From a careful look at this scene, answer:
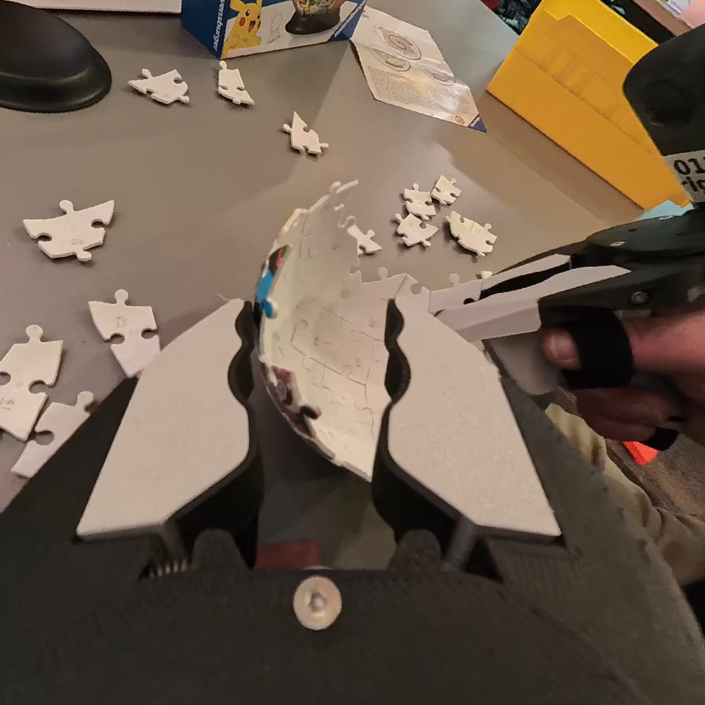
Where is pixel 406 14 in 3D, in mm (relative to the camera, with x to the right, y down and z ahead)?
(70, -461, 513)

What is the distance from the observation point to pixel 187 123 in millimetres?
241

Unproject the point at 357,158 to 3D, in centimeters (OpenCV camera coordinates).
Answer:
(0.1, -15.8, 30.7)

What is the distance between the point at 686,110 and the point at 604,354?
11.1 cm

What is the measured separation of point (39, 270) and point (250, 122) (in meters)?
0.18

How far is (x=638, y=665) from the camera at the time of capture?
0.171 feet

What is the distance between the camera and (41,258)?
16.3cm

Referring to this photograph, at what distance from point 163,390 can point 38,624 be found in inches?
1.75

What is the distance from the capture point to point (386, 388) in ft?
0.36

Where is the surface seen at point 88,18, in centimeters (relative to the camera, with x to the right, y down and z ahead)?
(-18.6, -23.4, 24.4)

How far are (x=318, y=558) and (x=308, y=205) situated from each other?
208 millimetres

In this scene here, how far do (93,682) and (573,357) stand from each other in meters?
0.20

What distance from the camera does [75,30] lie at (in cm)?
21.7

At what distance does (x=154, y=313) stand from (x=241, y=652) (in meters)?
0.16

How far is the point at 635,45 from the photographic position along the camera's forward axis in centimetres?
55.7

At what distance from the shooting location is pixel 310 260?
0.16 m

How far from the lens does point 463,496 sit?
2.70 inches

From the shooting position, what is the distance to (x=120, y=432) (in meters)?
0.07
